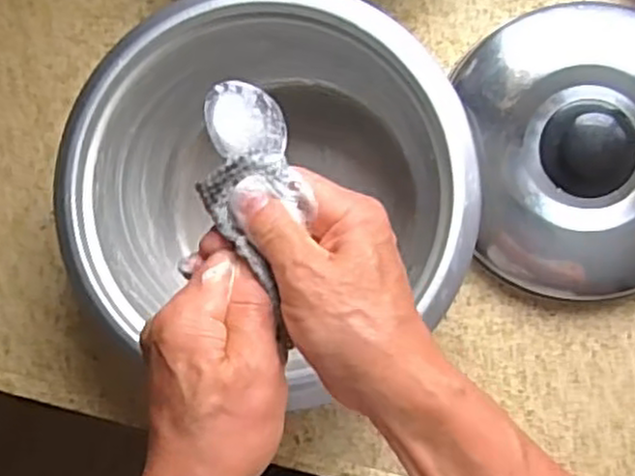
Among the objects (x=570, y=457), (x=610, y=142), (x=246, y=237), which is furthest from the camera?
(x=570, y=457)

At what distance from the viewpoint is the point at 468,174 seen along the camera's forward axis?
1.418 ft

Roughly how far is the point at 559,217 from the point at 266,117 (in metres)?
0.24

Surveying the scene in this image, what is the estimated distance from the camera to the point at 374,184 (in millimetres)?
559

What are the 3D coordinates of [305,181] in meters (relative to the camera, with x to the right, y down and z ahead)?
(-0.004, -0.028, 0.356)

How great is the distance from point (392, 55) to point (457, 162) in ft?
0.25

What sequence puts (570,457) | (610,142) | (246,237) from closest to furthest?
(246,237) → (610,142) → (570,457)

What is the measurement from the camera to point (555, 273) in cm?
59.3

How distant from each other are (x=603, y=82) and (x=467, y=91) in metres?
0.10

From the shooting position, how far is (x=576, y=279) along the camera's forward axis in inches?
23.67

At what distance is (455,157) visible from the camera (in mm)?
433

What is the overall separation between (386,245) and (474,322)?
0.750 ft

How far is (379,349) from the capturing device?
31.9cm

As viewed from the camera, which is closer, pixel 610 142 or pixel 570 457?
pixel 610 142

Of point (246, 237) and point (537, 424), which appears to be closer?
point (246, 237)

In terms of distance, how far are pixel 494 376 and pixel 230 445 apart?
0.28 metres

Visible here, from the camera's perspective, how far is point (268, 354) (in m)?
0.34

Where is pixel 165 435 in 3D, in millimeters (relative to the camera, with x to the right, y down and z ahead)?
(-65, 87, 330)

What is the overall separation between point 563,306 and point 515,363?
5.6cm

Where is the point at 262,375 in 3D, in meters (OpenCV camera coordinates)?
(-0.023, 0.061, 0.332)

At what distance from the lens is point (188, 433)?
326 millimetres

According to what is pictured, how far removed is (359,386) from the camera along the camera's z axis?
1.062 ft
